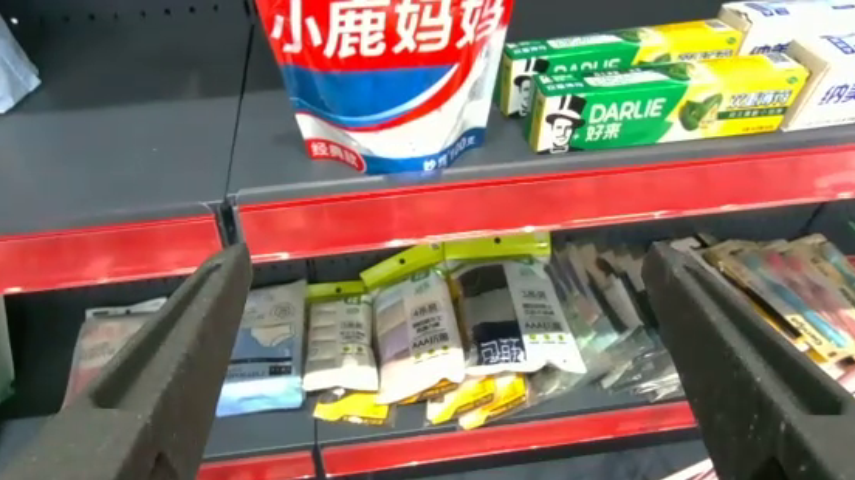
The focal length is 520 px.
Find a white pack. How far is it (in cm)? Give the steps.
Position in the image: (852, 90)
Edges: (838, 36), (846, 123)
Size in the image = √((846 − 838)² + (123 − 36)²) = 87 px
Physical size ≈ 6.1 cm
Distance = focal length × physical size / size in the image = 520 × 6.1 / 87 = 36.5 cm
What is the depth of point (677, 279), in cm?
11.2
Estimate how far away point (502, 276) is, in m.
0.71
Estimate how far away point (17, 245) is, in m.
0.31
